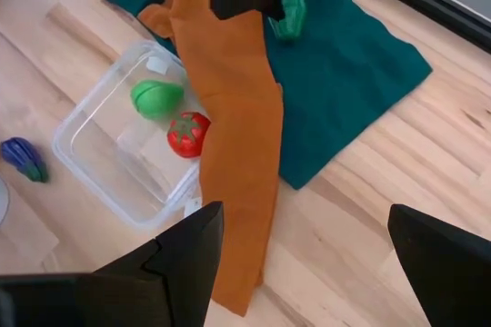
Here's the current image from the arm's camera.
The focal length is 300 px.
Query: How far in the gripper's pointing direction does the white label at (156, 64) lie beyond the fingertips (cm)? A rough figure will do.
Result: 34 cm
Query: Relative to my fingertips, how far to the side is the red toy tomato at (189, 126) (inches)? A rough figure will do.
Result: left: 4 in
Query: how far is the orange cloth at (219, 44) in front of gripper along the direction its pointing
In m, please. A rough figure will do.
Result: 0.29 m
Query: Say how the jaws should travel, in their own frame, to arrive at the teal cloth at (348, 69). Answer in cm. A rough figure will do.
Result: right: 8 cm / up: 4 cm / forward: 30 cm
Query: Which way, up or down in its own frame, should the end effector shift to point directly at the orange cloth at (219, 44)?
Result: up
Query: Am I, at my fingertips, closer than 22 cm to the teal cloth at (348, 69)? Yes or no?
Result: no
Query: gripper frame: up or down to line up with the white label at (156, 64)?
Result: up
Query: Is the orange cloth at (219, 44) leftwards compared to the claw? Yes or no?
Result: yes
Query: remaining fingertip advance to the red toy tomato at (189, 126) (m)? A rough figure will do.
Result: 0.23 m
